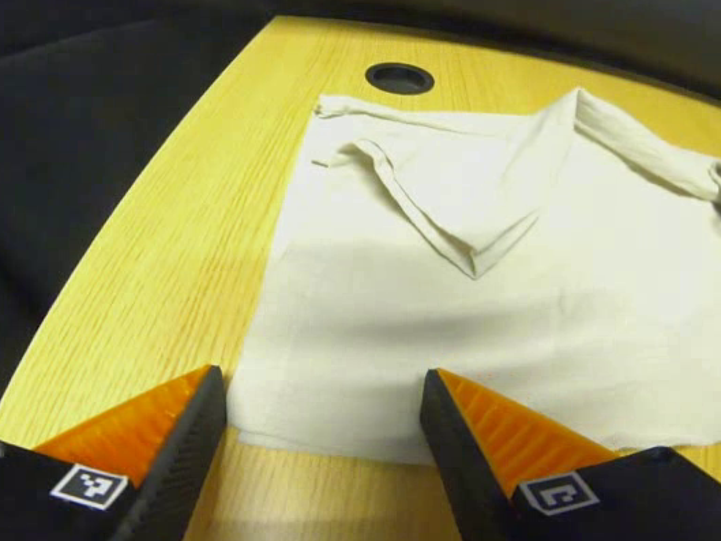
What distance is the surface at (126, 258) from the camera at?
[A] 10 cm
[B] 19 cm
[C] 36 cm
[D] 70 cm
[B] 19 cm

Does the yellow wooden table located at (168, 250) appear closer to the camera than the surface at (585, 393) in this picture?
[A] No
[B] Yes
[A] No

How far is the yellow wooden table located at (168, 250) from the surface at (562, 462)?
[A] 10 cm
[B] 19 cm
[B] 19 cm

